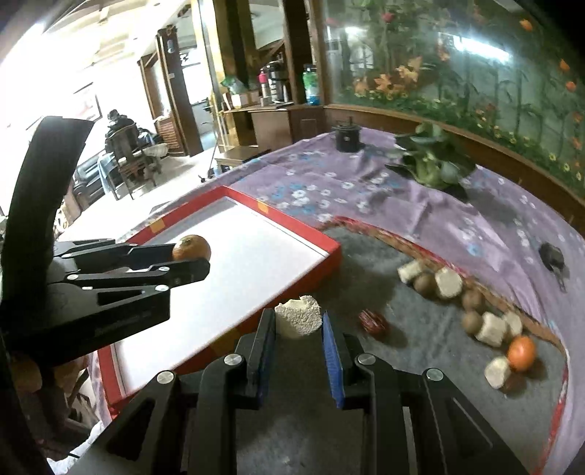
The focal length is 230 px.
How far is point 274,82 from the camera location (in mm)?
1397

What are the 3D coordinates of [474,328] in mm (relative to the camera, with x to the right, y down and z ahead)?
(162, 62, 149)

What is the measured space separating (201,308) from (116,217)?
292.0cm

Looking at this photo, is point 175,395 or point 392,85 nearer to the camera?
point 175,395

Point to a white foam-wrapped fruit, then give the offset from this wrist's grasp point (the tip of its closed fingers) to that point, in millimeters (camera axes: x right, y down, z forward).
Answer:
[298,316], offset (1, -7, -13)

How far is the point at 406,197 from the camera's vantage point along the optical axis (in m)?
0.331

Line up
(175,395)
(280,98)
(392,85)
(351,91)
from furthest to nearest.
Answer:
1. (280,98)
2. (351,91)
3. (392,85)
4. (175,395)

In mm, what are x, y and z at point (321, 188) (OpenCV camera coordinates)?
(46, -123, 371)

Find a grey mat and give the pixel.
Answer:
(421, 344)

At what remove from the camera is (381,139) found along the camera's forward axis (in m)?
0.545

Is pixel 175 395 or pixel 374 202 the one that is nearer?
pixel 175 395

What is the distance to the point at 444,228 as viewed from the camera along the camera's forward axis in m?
0.268

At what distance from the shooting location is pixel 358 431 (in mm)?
125

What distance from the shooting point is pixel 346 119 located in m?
1.216

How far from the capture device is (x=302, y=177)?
411 millimetres

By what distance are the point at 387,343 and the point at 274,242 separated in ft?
0.563

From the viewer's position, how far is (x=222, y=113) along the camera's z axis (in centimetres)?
169.2

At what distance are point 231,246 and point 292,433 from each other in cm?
22.0

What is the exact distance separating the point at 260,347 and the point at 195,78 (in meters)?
4.709
